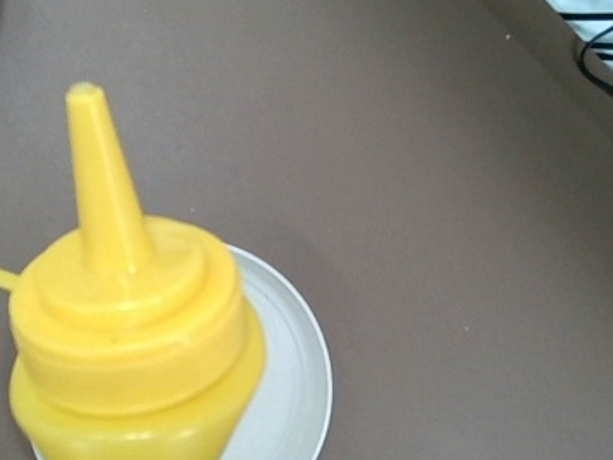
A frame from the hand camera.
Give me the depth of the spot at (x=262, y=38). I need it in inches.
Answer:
18.8 inches.
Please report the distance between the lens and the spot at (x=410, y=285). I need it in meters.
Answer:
0.488 meters.
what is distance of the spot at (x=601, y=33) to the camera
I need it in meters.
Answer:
0.530 meters.
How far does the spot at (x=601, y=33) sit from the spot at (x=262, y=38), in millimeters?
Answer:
255 millimeters.
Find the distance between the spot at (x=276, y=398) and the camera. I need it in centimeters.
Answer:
44.9 centimeters.
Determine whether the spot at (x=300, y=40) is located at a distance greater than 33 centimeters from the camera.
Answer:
Yes.
